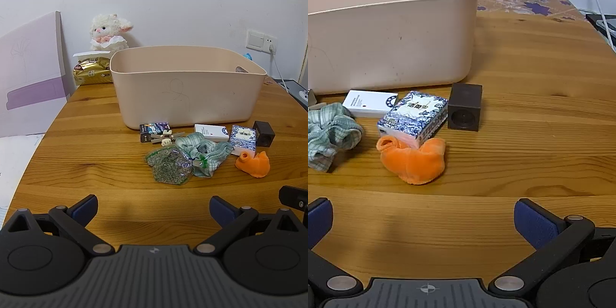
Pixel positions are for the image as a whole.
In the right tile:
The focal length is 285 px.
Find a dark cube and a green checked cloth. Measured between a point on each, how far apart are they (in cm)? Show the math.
Dark cube: at (464, 107), depth ≈ 26.4 cm
Green checked cloth: at (327, 138), depth ≈ 22.7 cm
Difference in the image plane ≈ 12.2 cm
Depth difference = 26.4 - 22.7 = 3.7 cm
Distance = sqrt(difference in the image plane^2 + depth difference^2) = sqrt(12.2^2 + 3.7^2) = 12.7 cm
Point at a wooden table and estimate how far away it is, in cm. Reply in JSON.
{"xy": [562, 134], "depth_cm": 27.3}
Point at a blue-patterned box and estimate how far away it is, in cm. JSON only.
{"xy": [412, 115], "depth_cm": 26.7}
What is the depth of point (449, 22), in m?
0.265
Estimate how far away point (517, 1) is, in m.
0.558
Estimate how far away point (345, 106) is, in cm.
29.8
